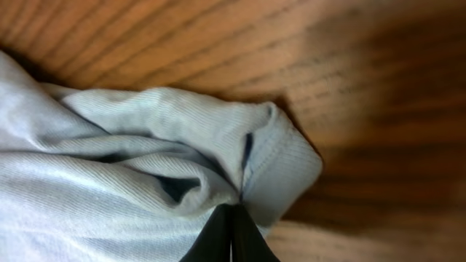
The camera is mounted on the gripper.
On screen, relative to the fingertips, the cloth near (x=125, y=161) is higher.
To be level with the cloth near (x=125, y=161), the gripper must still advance 1.3 cm.
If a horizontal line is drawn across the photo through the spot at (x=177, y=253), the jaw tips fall above it.
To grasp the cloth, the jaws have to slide left.
